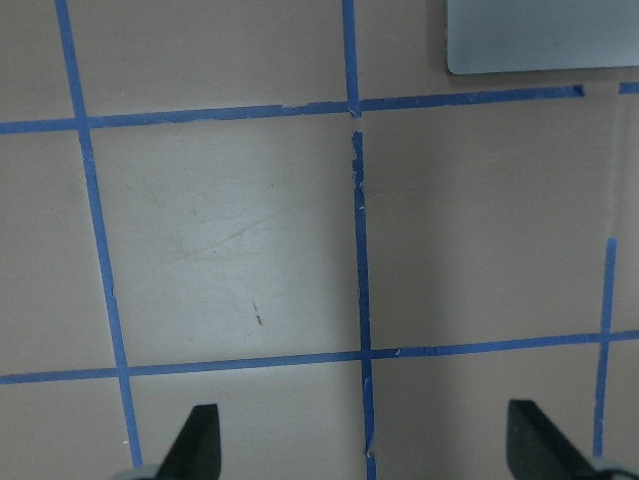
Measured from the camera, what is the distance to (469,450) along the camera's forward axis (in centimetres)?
49.5

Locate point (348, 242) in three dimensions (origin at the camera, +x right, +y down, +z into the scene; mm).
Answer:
(28, 2, 444)

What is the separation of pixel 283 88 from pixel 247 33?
55 millimetres

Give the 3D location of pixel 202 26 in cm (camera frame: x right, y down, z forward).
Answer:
(-9.9, -18.1, 40.0)

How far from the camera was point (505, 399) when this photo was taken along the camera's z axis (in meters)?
0.48

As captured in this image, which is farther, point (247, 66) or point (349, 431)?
point (349, 431)

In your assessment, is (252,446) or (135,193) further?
(252,446)

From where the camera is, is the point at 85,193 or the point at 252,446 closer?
the point at 85,193

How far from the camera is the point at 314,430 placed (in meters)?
0.49

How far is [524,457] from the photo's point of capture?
13.2 centimetres

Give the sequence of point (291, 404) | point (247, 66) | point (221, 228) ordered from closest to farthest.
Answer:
1. point (247, 66)
2. point (221, 228)
3. point (291, 404)

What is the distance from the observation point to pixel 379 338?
0.47 meters

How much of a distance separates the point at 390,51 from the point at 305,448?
39.8 cm

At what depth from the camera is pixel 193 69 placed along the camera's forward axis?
408 mm

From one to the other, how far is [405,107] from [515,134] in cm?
10.4

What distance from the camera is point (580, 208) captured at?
440mm

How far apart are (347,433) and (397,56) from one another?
372mm

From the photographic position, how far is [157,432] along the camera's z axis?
0.48 metres

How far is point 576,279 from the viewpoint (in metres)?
0.46

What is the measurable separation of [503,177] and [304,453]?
34.2 cm

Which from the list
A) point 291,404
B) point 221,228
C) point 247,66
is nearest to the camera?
point 247,66

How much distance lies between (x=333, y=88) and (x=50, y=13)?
24.7 centimetres

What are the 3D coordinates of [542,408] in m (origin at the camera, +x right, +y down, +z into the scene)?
(0.233, 0.175, 0.486)
